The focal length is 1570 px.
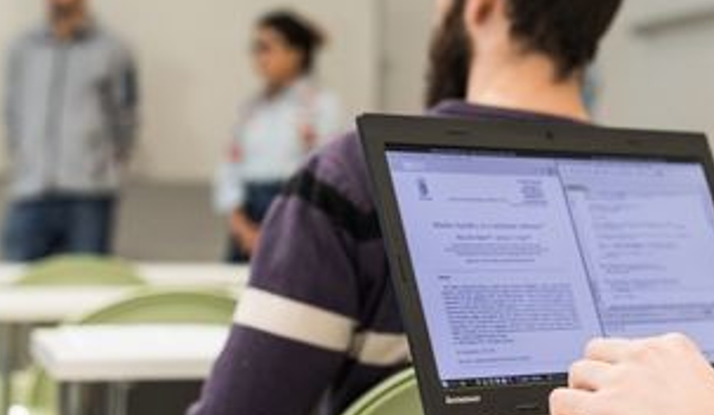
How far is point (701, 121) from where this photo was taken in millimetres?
6190

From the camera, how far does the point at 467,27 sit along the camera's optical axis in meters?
1.57

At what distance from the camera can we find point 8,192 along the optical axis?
594cm

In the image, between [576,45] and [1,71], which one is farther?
[1,71]

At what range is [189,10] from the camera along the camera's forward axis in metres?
5.91

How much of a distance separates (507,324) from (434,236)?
7 centimetres

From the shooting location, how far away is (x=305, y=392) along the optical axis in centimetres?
135

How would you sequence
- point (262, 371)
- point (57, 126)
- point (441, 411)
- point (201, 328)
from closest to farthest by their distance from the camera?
point (441, 411), point (262, 371), point (201, 328), point (57, 126)

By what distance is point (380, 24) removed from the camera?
615 centimetres

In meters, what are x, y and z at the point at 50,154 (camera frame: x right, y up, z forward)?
(-1.07, 0.19, 5.55)

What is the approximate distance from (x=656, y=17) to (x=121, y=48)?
7.29 feet

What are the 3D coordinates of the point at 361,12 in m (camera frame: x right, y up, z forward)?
(0.02, 0.76, 6.09)

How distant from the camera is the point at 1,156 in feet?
18.7

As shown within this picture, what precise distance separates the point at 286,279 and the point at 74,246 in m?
4.38

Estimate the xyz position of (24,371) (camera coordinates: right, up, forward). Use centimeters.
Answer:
(-57, -28, 273)

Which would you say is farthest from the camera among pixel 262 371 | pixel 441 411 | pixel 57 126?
pixel 57 126

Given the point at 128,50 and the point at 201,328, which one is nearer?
the point at 201,328

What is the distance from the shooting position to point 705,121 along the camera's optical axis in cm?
613

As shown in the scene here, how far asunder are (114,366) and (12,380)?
3.42 ft

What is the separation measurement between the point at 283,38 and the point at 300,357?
4.09 m

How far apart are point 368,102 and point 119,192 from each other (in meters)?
1.03

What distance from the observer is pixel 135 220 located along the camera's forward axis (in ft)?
20.1
